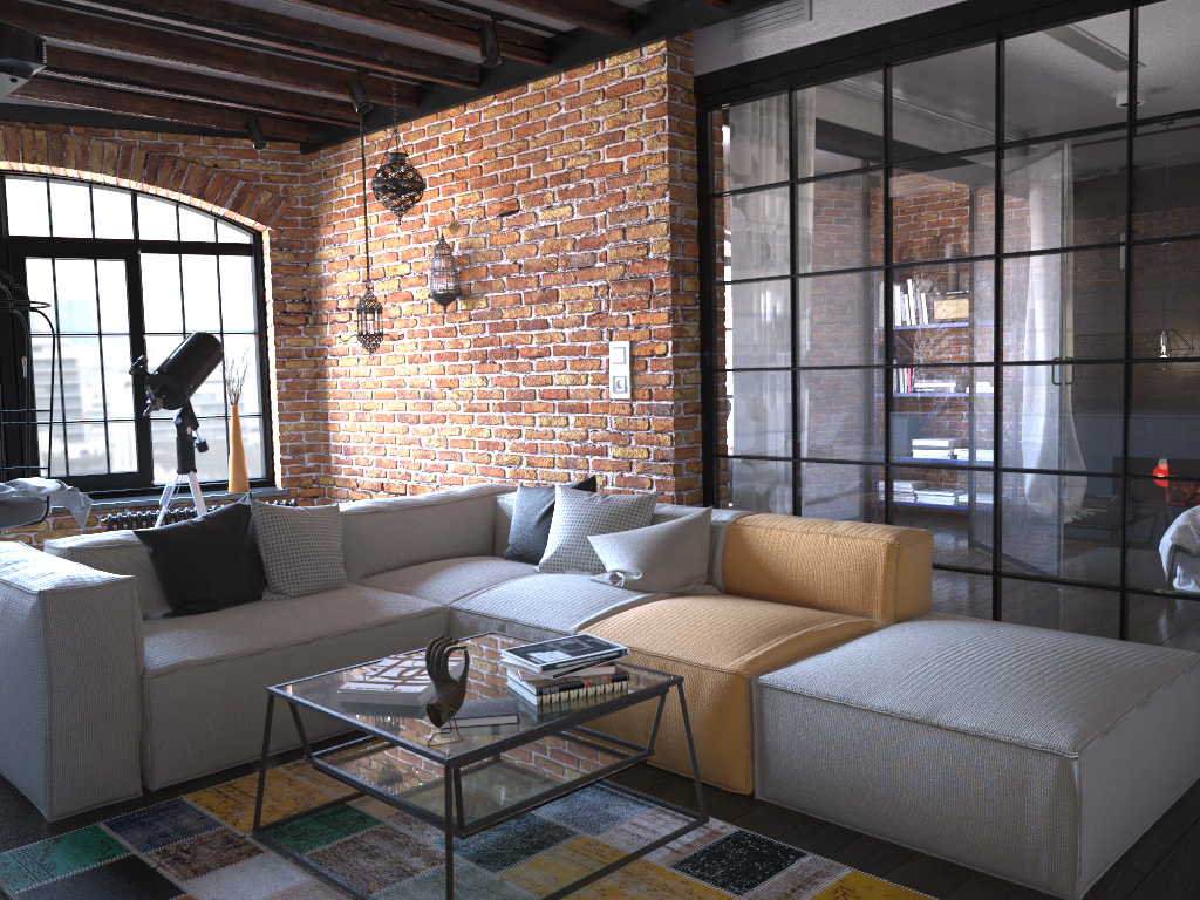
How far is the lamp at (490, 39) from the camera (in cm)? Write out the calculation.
Edges: (485, 24), (492, 67)
Physical size: about 18.3 cm
Size in the image = sqrt((492 - 485)^2 + (67 - 24)^2) = 44 px
Focal length: about 1040 px
Distance from the camera = focal length * physical size / size in the image = 1040 * 18.3 / 44 = 432.5 cm
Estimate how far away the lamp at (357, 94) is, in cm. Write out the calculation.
Edges: (351, 79), (366, 113)
Physical size: about 18.3 cm
Size in the image = sqrt((366 - 351)^2 + (113 - 79)^2) = 37 px
Distance from the camera = focal length * physical size / size in the image = 1040 * 18.3 / 37 = 514.4 cm
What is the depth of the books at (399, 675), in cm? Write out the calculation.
Edges: (338, 689), (459, 676)
Physical size: about 31.4 cm
Size in the image = sqrt((459 - 338)^2 + (689 - 676)^2) = 122 px
Distance from the camera = focal length * physical size / size in the image = 1040 * 31.4 / 122 = 267.7 cm
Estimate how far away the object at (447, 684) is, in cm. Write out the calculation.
Edges: (443, 636), (446, 744)
Physical size: about 23.5 cm
Size in the image = sqrt((446 - 443)^2 + (744 - 636)^2) = 108 px
Distance from the camera = focal length * physical size / size in the image = 1040 * 23.5 / 108 = 226.3 cm
